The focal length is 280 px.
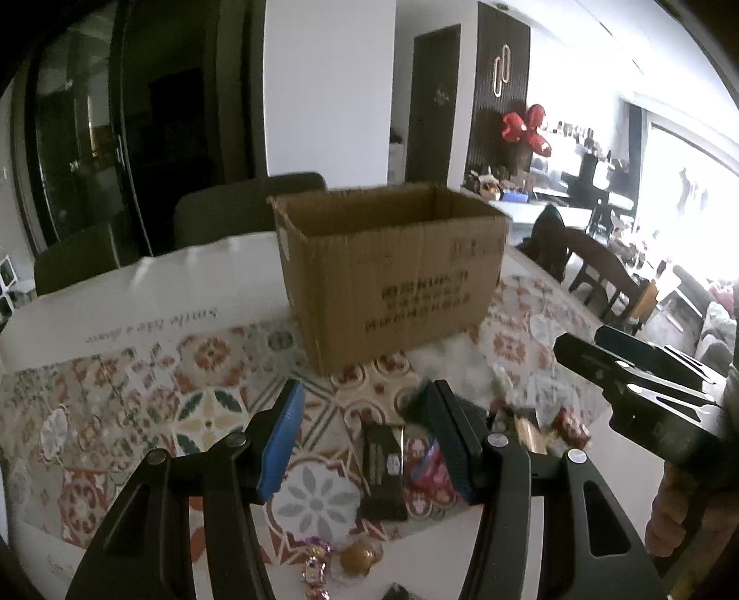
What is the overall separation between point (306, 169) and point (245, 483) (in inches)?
53.53

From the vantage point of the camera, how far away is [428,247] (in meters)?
0.24

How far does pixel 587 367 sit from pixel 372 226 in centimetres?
31.1

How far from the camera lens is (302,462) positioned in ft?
0.72

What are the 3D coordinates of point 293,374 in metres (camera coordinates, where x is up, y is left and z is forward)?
(-0.066, 0.079, 0.298)

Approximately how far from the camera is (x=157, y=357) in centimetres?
29.7

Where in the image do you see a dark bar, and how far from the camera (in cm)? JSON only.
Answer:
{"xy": [384, 466], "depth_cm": 21.4}

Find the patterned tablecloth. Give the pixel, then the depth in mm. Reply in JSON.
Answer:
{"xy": [139, 393], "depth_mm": 252}

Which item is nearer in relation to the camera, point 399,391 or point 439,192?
point 399,391

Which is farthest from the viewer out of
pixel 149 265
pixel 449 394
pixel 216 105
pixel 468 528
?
pixel 216 105

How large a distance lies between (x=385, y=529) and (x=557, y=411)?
0.23 m

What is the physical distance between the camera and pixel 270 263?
47.2 cm

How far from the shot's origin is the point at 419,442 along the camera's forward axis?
240 millimetres

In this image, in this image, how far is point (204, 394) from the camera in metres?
0.27

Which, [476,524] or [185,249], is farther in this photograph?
[185,249]

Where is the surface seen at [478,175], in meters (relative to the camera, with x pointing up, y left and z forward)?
(1.201, -0.974, 2.123)

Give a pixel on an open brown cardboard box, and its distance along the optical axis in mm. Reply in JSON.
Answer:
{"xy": [393, 273], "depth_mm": 242}

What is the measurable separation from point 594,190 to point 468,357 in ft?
12.45

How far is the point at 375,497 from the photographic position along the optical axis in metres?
0.20

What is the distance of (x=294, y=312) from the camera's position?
0.34 metres
